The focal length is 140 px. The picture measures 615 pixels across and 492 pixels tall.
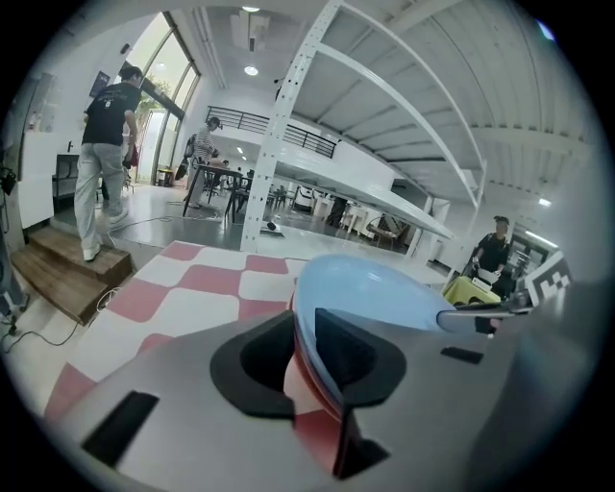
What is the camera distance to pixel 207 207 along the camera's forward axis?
240.3 cm

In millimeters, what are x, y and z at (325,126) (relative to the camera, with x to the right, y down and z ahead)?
(143, -803, 849)

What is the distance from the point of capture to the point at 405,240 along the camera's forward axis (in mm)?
4497

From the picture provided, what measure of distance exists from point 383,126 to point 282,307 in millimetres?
1000

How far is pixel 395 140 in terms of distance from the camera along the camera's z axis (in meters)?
0.74

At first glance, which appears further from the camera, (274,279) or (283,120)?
(283,120)

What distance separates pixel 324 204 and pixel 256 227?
16.712ft

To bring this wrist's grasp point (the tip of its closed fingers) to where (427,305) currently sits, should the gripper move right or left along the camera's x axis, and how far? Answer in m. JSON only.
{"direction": "right", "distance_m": 0.177}

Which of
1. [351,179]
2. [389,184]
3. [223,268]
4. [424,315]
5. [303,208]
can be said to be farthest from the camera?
[303,208]

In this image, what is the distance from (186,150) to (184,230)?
5.039 feet

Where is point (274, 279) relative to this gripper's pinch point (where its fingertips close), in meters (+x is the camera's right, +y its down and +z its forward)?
(-0.061, 0.013, 0.136)

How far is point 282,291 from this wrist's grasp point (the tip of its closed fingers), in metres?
0.12

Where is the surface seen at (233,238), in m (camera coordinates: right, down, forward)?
(-0.808, -0.031, 1.560)

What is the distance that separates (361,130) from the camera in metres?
0.77

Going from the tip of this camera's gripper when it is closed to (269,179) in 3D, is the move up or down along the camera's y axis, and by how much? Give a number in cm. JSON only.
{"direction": "up", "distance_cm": 22.9}

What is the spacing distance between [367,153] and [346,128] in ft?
1.05

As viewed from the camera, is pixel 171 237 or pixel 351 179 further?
pixel 171 237

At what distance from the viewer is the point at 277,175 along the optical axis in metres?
0.86

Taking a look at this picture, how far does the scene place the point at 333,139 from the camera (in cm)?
570.4

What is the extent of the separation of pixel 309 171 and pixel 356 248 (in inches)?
33.03

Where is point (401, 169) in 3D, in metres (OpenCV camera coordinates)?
(0.898, -0.672, 1.126)

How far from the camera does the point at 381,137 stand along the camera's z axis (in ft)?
2.53

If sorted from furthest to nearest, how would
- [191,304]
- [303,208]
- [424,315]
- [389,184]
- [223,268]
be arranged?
[303,208]
[389,184]
[223,268]
[424,315]
[191,304]

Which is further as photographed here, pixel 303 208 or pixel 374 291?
pixel 303 208

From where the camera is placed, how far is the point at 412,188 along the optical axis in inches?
162.45

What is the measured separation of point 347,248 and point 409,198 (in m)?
4.88

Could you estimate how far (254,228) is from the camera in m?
0.42
